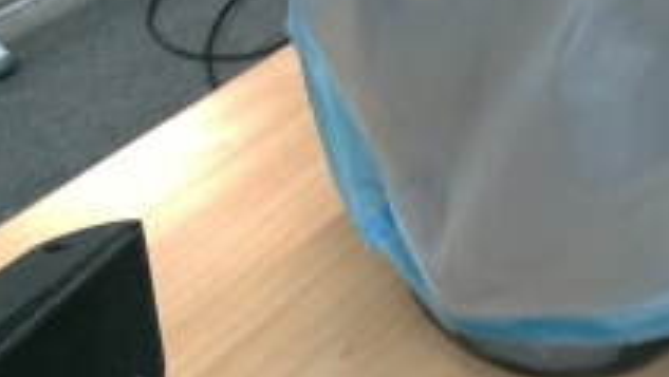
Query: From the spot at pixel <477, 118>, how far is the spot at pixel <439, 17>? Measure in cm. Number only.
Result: 2.9
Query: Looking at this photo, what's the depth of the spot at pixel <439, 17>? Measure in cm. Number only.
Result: 16.9
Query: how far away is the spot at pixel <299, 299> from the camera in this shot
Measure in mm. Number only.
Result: 388
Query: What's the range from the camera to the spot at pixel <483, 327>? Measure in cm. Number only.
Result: 24.9
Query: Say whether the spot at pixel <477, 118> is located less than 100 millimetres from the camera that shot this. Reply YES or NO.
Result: NO
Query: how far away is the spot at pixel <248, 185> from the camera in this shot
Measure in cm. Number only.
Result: 44.7
